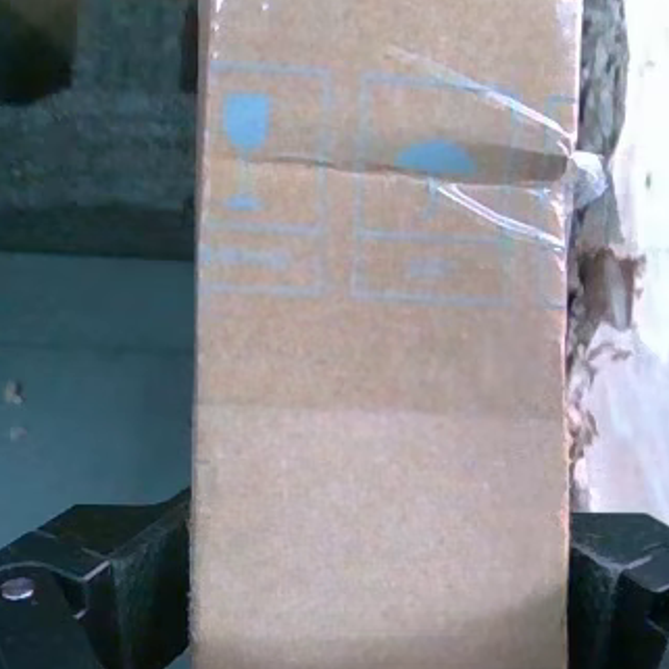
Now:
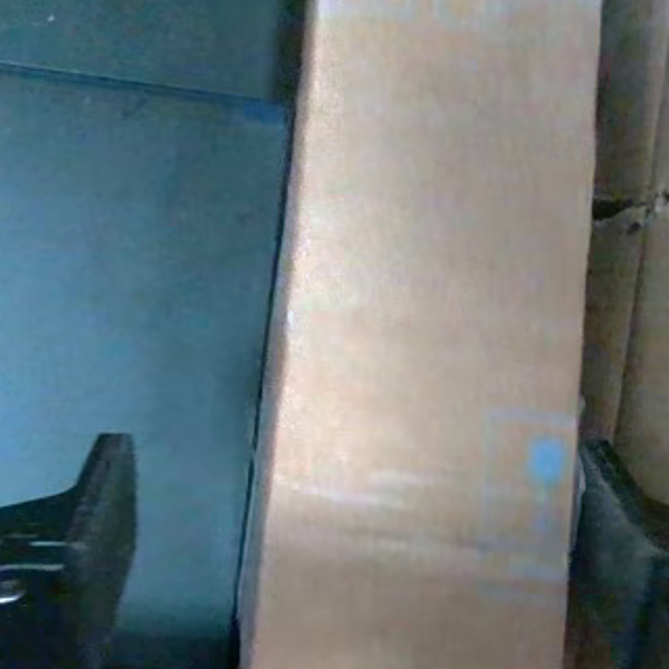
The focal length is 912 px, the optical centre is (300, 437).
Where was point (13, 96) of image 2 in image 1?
[39, 357]
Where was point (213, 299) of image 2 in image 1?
[177, 479]
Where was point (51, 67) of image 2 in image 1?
[63, 340]
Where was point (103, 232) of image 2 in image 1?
[100, 440]
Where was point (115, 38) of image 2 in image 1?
[104, 320]
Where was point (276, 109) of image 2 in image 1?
hidden
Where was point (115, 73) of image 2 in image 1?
[104, 341]
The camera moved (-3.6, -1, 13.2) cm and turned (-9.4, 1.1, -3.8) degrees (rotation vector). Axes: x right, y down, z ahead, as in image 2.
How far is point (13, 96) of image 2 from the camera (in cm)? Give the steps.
In image 1: (39, 357)
Lens distortion: small
With the camera's turn undone = (39, 357) rotated by (9.4, -1.1, 3.8) degrees = (23, 183)
Parallax in y = 183 - 96 = 87 px
Pixels from centre = 183 - 437 = -254 px
Depth = (focal length * move down - pixels from centre * move ahead) / parallax = (912 * (-1) - (-254) * 13.2) / 87 = (-912 - (-3352.8)) / 87 = 2440.8 / 87 = 28.1 cm
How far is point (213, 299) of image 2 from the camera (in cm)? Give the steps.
In image 1: (177, 479)
Lens distortion: small
With the camera's turn undone = (177, 479) rotated by (9.4, -1.1, 3.8) degrees = (161, 320)
Parallax in x = 161 - 213 = -52 px
Pixels from centre = 161 - 300 = -139 px
Depth = (focal length * move right - pixels from centre * move ahead) / parallax = (912 * (-3.6) - (-139) * 13.2) / (-52) = (-3283.2 - (-1834.8)) / (-52) = -1448.4 / (-52) = 27.9 cm
